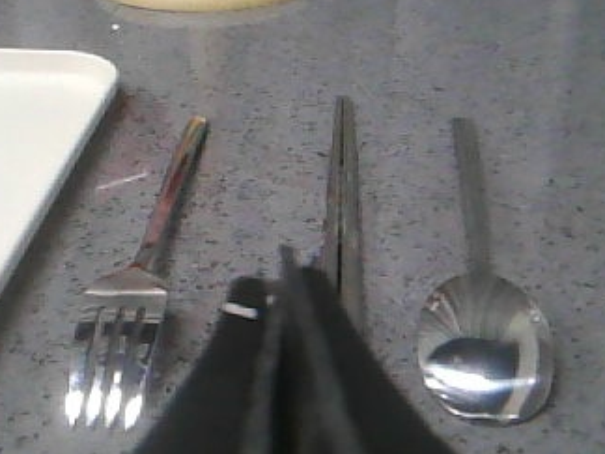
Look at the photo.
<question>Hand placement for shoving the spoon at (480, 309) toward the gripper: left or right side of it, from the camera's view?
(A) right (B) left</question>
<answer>A</answer>
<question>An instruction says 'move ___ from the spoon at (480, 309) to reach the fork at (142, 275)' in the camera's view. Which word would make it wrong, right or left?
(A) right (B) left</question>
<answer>A</answer>
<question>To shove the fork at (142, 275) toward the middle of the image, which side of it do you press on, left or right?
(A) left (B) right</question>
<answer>A</answer>
